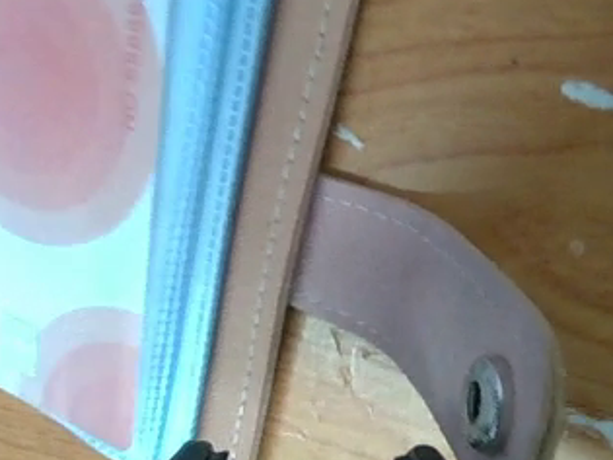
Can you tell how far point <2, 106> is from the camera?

About 12.1cm from the camera.

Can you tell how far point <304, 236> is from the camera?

About 11.3cm from the camera.

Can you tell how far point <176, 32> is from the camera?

About 10.3cm from the camera.

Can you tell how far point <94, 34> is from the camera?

About 10.9cm from the camera.

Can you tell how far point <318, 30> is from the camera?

About 10.2cm from the camera.

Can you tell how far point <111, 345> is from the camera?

About 12.5cm from the camera.

